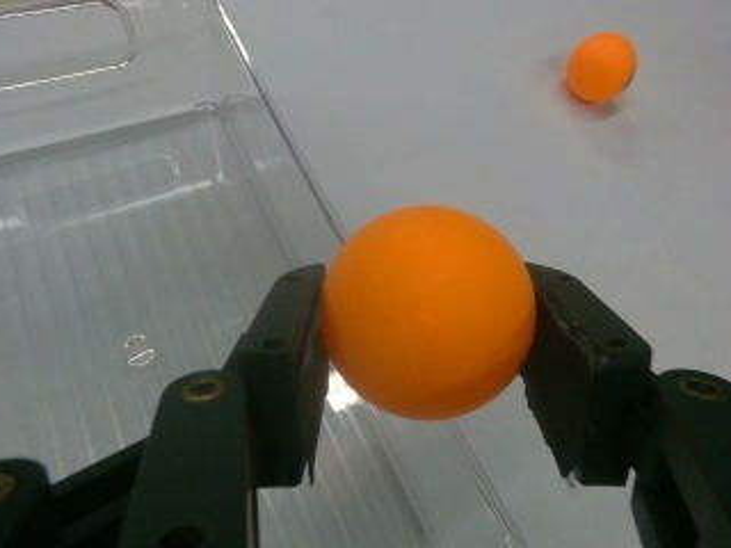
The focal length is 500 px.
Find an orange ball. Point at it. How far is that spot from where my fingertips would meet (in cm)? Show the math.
Where the fingertips would meet: at (417, 307), depth: about 11.4 cm
Orange ball: at (601, 67), depth: about 29.1 cm
Forward = object depth - fingertip depth = 29.1 - 11.4 = 17.7 cm
Right of the fingertips: about 12.5 cm
Down from the fingertips: about -13.0 cm
Total distance = sqrt(forward^2 + right^2 + down^2) = sqrt(17.7^2 + 12.5^2 + (-13.0)^2) = 25.3 cm
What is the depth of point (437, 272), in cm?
6.8
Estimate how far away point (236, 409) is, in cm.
6.5
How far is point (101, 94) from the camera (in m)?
0.265
